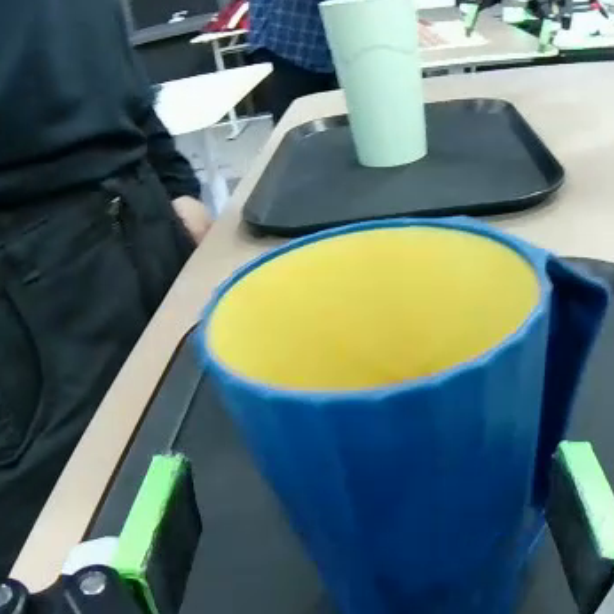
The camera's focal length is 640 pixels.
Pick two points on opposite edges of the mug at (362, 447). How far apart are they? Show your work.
Real size ≈ 9.2 cm
Endpoints: (322, 578), (433, 220)
Size in the image = sqrt((433 - 322)^2 + (578 - 220)^2) = 375 px
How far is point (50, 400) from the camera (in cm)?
34.1
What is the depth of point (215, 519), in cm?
23.6
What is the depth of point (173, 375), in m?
0.320
